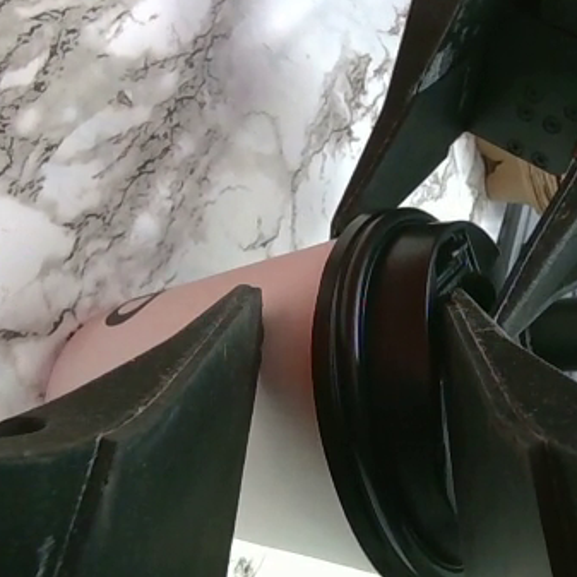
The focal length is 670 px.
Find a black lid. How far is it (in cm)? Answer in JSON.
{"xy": [389, 394], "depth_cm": 13.4}
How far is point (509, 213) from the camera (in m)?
0.612
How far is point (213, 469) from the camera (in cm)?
10.7
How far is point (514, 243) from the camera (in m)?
0.612
